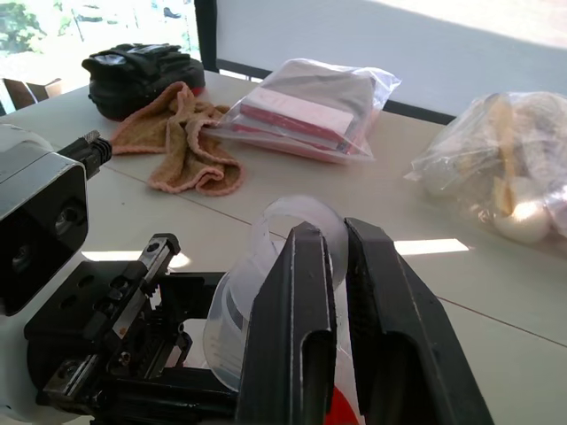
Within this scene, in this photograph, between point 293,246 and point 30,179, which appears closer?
point 293,246

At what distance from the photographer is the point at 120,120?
1.908ft

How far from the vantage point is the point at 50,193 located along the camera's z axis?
10.9 centimetres

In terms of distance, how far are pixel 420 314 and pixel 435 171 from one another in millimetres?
436

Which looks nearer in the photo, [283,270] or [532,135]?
[283,270]

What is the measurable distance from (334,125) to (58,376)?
0.46m

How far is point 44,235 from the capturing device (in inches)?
4.48

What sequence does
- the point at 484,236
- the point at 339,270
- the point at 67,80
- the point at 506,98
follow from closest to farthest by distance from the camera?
the point at 339,270, the point at 484,236, the point at 506,98, the point at 67,80

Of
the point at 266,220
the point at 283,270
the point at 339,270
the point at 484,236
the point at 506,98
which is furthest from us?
the point at 506,98

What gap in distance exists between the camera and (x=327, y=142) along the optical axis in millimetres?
501

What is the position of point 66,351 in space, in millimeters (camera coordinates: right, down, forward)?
(-71, 46, 114)

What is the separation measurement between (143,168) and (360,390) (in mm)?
486

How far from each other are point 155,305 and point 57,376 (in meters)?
0.05

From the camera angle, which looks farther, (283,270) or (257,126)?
(257,126)

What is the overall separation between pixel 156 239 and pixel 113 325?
1.95 inches

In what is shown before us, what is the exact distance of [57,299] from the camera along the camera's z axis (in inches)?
4.85

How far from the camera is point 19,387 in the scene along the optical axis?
0.12 metres

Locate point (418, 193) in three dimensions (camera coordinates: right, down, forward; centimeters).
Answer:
(18.7, -2.6, 46.9)

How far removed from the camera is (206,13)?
43.38 inches

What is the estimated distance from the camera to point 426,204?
45.1 centimetres

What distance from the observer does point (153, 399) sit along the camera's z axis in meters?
0.11

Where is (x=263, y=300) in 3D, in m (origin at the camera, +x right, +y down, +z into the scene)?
(-0.003, 0.016, 0.065)

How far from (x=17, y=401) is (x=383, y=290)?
126 mm
